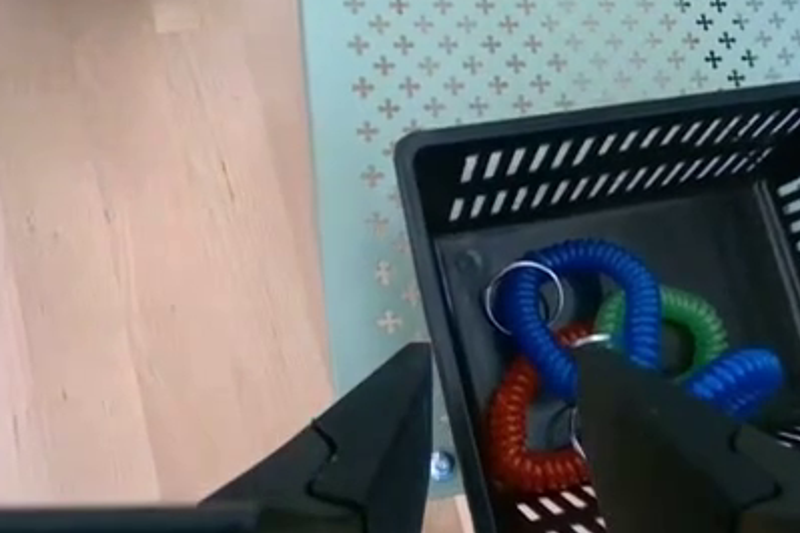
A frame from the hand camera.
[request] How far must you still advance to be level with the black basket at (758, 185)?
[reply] approximately 13.7 cm
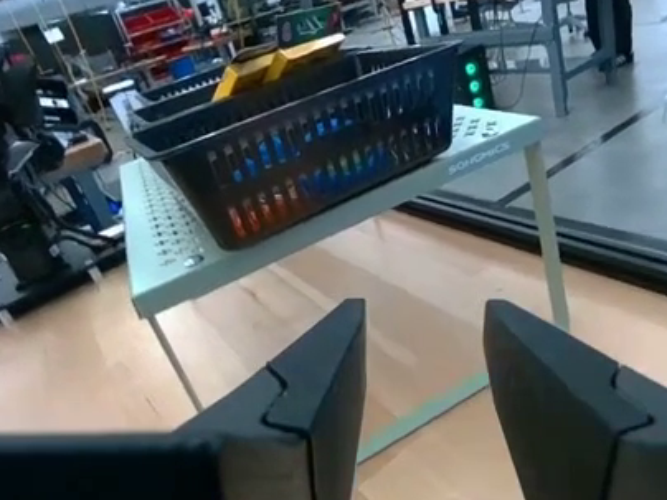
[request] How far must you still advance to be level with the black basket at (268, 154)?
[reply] approximately 12.7 cm
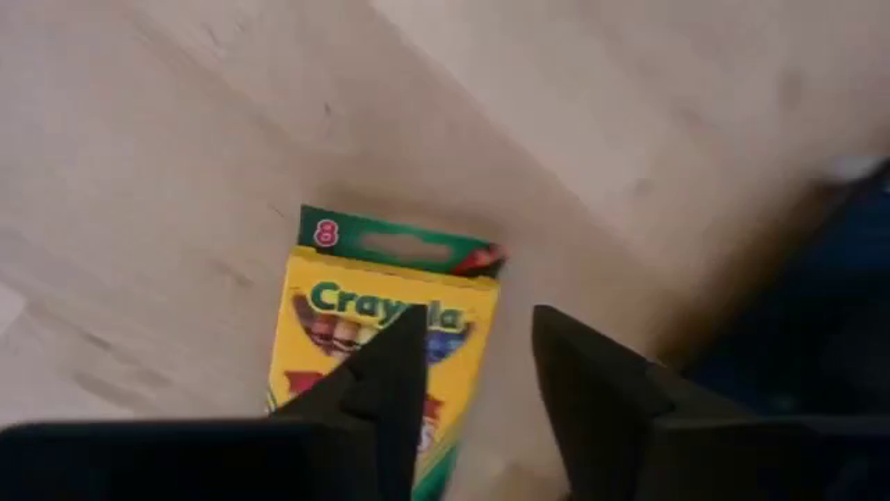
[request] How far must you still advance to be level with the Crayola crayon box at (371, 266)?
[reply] approximately 4.3 cm
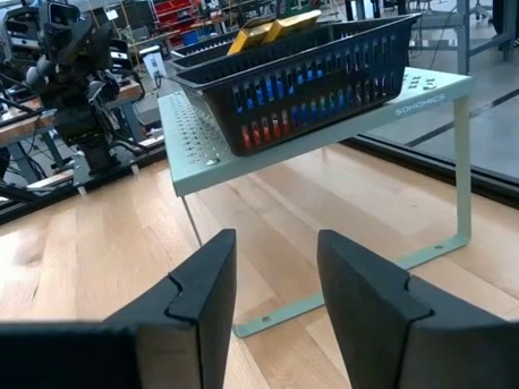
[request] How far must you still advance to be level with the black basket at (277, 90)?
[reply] approximately 13.3 cm
